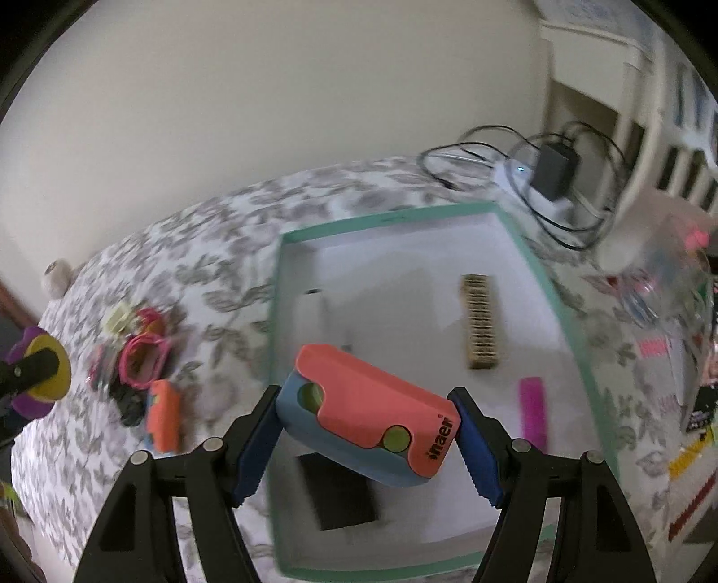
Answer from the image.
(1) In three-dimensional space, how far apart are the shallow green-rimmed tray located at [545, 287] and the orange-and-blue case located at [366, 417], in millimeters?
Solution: 195mm
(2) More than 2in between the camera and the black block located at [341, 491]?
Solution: yep
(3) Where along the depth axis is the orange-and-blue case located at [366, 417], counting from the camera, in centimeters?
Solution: 9.7cm
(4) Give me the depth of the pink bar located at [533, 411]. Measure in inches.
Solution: 6.3in
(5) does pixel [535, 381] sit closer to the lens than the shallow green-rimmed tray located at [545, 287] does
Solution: yep
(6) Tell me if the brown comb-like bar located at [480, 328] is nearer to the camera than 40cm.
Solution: yep
